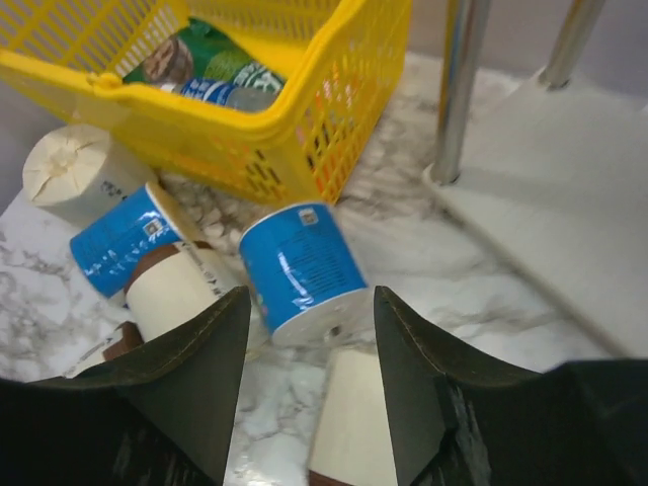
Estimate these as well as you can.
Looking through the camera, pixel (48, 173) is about 44.4 cm away.
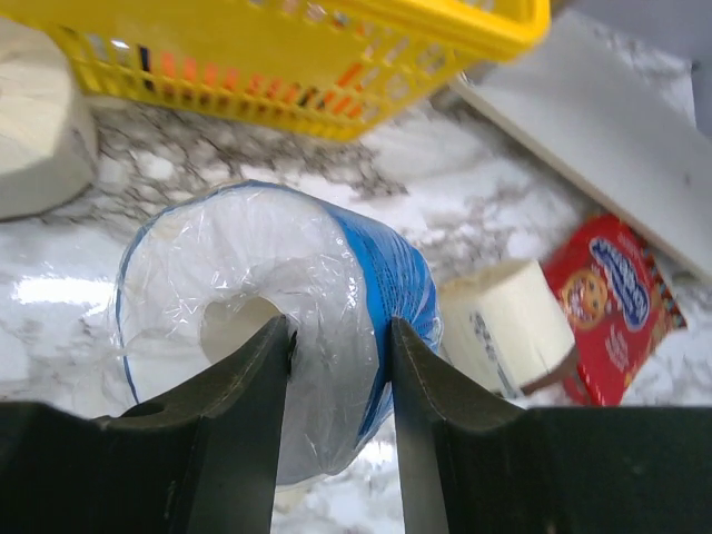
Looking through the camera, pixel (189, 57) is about 30.3 cm away.
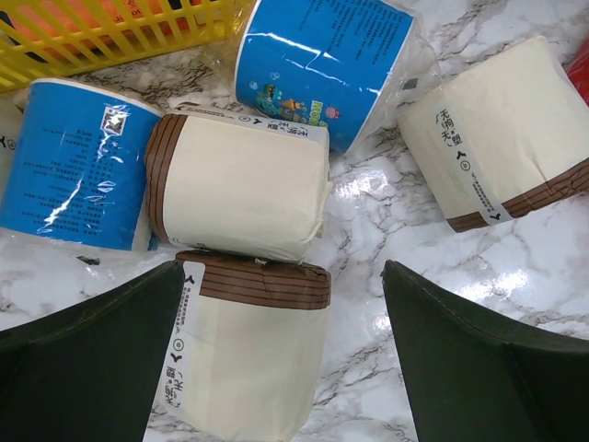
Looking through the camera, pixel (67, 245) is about 23.3 cm away.
